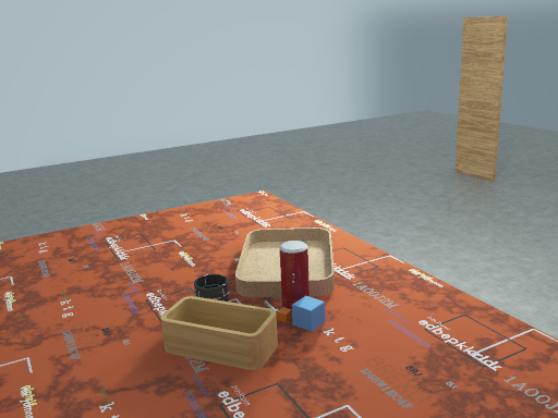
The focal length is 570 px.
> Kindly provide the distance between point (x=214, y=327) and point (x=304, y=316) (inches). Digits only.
6
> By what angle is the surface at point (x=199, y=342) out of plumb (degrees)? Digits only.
0
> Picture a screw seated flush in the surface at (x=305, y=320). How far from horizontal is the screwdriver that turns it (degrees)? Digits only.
0
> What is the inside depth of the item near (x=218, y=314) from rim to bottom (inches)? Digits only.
2
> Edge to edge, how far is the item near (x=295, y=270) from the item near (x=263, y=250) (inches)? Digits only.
1
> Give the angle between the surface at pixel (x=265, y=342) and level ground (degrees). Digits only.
90
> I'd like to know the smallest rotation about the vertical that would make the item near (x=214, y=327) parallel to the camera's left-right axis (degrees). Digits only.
23
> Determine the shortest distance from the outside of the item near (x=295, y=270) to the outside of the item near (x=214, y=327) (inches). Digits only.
4
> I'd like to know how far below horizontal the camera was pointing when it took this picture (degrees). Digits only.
18
